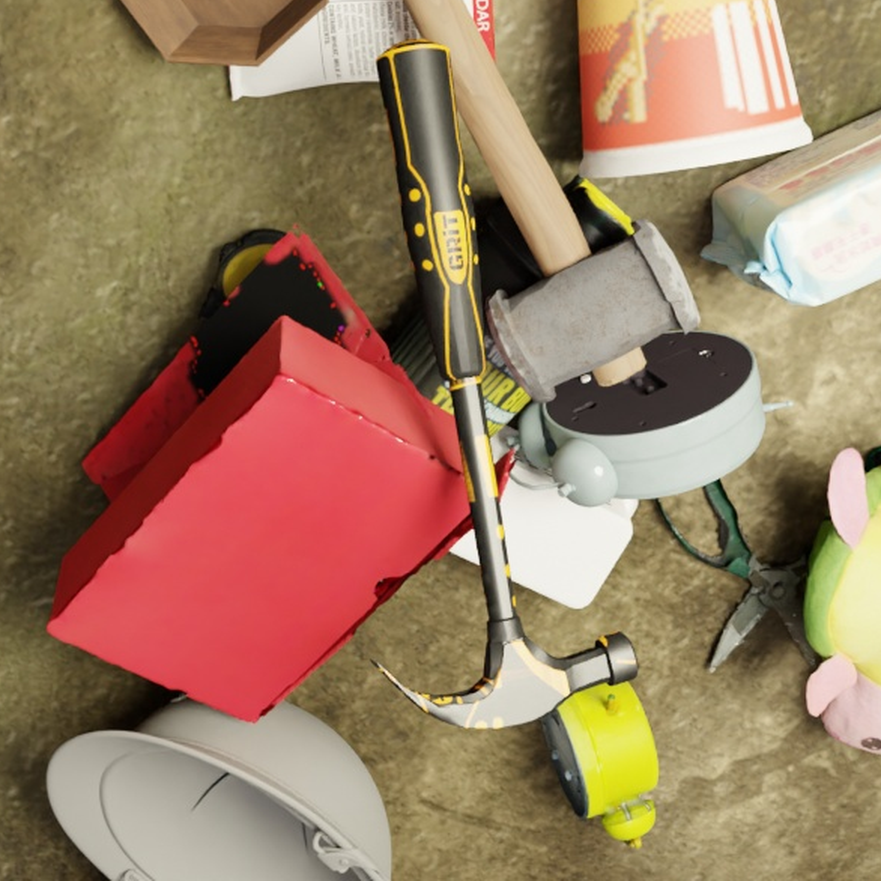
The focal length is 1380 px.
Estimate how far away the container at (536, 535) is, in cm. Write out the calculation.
Edge pixels: (463, 536), (596, 597)
True span: about 8.8 cm
Apparent span = sqrt((596 - 463)^2 + (597 - 536)^2) = 146 px
Depth = focal length * true span / apparent span = 1380 * 8.8 / 146 = 83.2 cm
